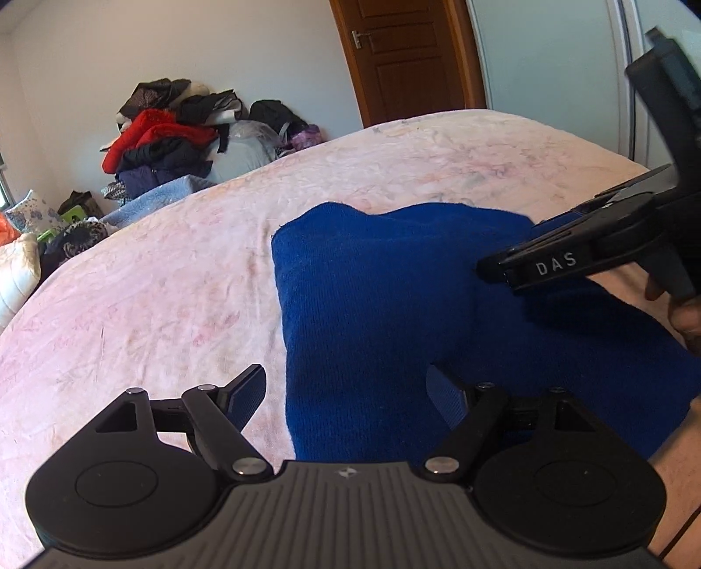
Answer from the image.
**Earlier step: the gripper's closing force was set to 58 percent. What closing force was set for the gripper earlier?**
The gripper's closing force was set to 58 percent.

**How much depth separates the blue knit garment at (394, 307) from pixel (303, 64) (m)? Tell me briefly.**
About 1.67 m further away.

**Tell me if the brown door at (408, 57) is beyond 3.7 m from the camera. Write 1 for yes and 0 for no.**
0

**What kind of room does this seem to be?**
It looks like a bedroom, with the work being done on top of a bed.

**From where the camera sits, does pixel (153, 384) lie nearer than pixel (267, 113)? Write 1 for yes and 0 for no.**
1

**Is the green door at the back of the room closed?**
The door at the back looks closed, but it is brown, not green.

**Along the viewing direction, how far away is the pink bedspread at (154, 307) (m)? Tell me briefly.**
Its depth is about 0.33 m.

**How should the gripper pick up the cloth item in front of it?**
Pinch a fold gently and lift slowly.

